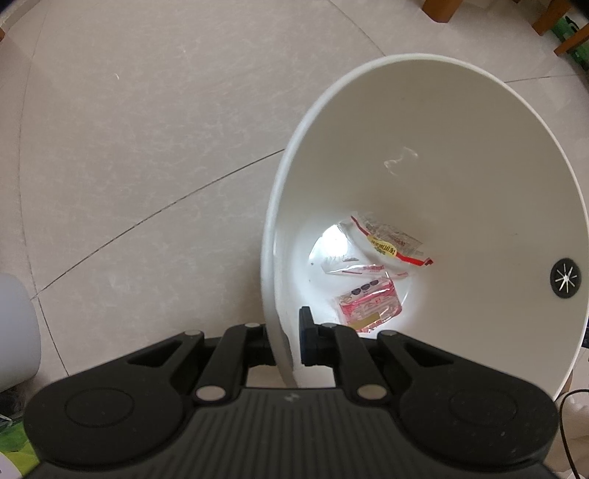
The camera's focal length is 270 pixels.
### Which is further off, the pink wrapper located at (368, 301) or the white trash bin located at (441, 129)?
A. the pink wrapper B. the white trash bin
A.

